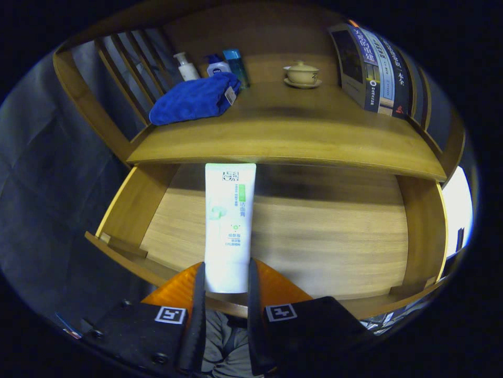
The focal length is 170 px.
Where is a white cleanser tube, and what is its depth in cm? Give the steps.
Position in the image: (229, 220)
Edges: (205, 228), (251, 228)
Size in the image = 251 - 205 = 46 px
Real size ≈ 3.6 cm
Distance from the camera = focal length · real size / size in the image = 170 · 3.6 / 46 = 13.3 cm
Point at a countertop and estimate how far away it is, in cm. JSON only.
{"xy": [284, 136], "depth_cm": 21.2}
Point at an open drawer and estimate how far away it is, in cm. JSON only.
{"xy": [332, 246], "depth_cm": 22.6}
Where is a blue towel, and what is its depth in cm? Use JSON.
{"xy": [193, 100], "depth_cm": 27.3}
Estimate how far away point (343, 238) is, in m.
0.226
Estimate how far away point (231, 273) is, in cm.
11.9
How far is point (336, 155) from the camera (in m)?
0.173
